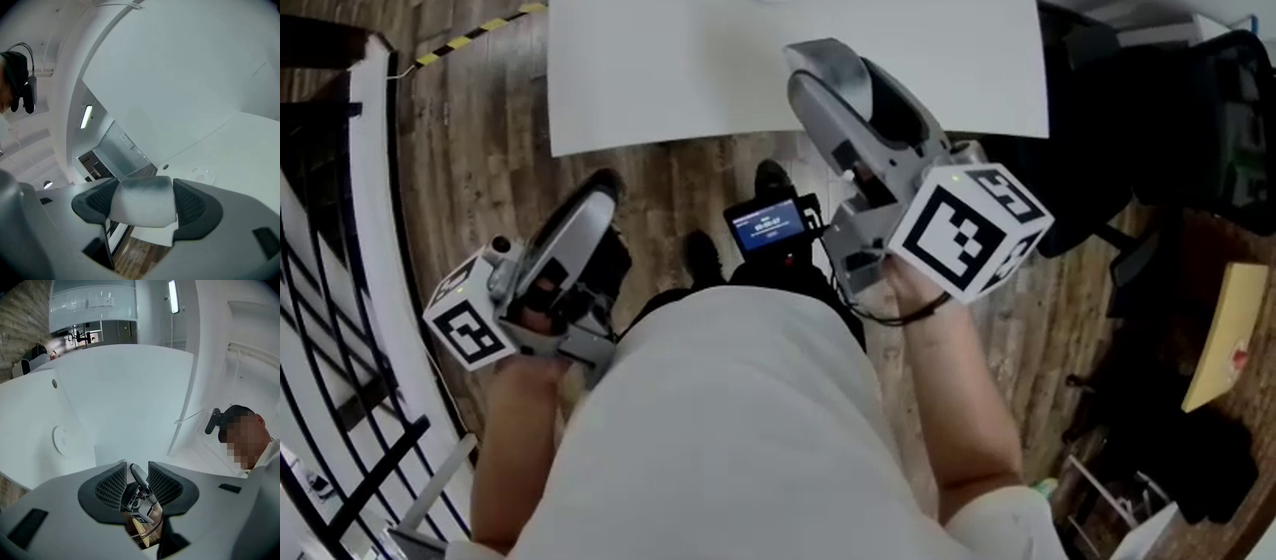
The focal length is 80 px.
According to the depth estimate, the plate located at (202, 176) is 32 centimetres from the camera.
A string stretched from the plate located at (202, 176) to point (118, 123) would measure 82 centimetres.
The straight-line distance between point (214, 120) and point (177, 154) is 43 centimetres.
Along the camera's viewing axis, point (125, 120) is 80 centimetres out.
